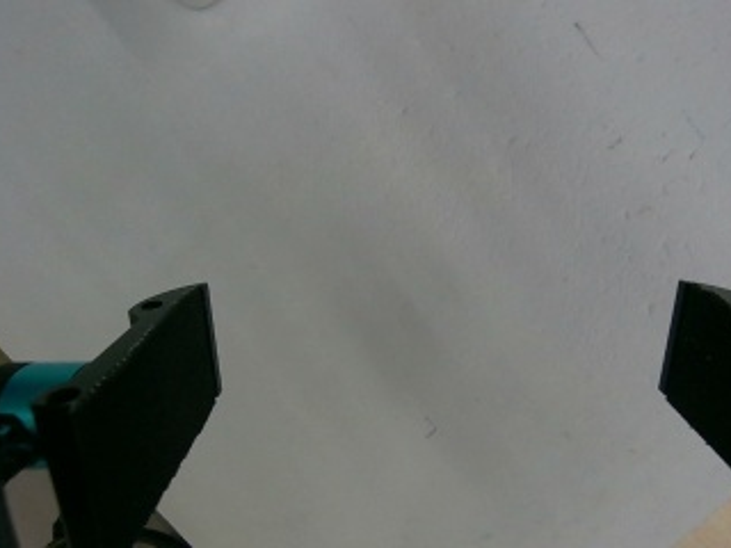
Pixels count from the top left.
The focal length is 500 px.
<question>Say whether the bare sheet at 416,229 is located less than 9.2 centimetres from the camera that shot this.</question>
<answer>Nope.</answer>
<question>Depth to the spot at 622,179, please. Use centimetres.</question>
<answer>18.0 centimetres.</answer>
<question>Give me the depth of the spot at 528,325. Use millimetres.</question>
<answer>184 millimetres.</answer>
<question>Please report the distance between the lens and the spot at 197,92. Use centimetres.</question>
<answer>17.7 centimetres.</answer>
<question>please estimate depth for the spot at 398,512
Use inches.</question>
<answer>7.5 inches.</answer>
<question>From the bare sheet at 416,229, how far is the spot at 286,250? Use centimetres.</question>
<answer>4.8 centimetres.</answer>
